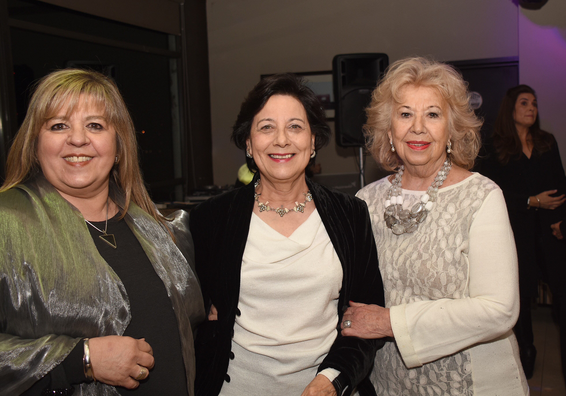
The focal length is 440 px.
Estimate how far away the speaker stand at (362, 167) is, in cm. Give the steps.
Endpoints: (361, 146), (362, 188)
Real size ≈ 37.4 cm
Size in the image = √((362 - 361)² + (188 - 146)²) = 42 px
Distance = focal length · real size / size in the image = 440 · 37.4 / 42 = 391.8 cm
